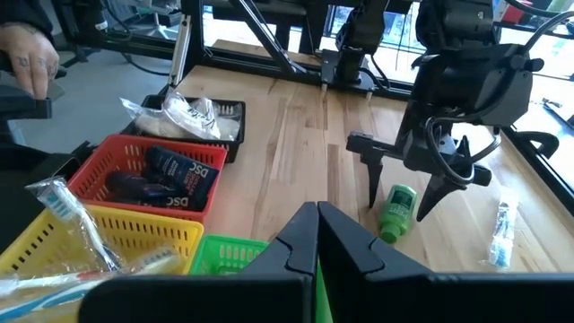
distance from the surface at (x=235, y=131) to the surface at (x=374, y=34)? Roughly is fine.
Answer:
0.38 meters
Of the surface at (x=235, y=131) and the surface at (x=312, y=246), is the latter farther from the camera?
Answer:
No
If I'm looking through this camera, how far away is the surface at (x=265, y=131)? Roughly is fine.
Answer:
0.52 meters
